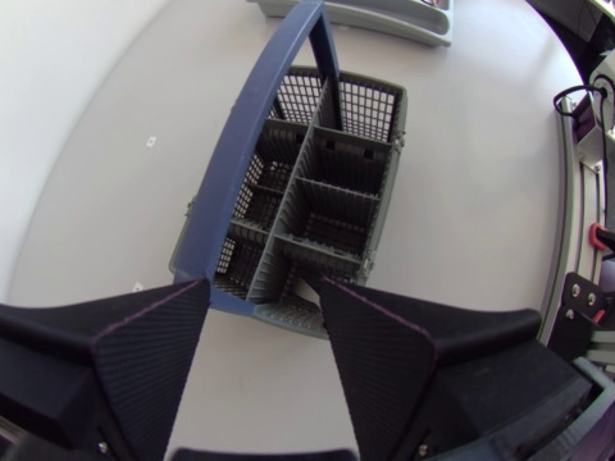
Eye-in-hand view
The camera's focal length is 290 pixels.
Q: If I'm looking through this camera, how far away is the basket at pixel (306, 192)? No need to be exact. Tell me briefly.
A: Approximately 26 centimetres.
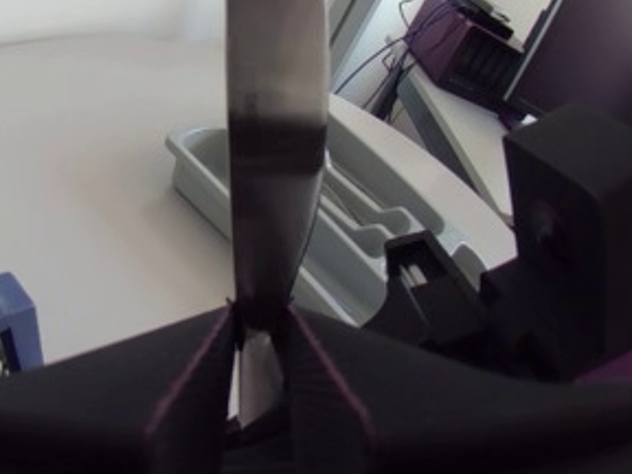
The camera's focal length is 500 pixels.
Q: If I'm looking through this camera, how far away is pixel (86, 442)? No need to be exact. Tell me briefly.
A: Approximately 4 centimetres.
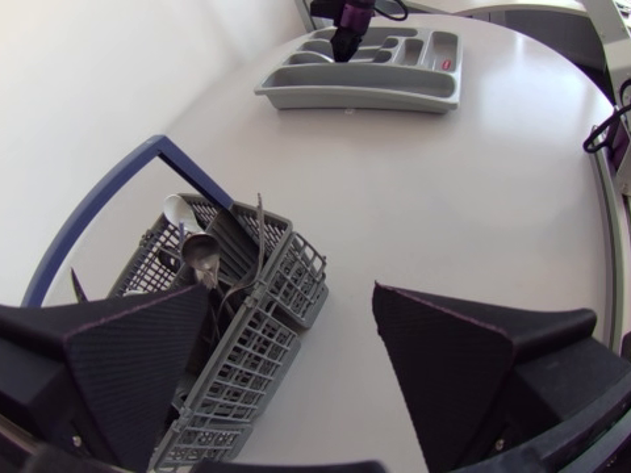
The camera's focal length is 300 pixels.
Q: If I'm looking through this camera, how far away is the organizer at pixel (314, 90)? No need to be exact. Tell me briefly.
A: Approximately 44 centimetres.
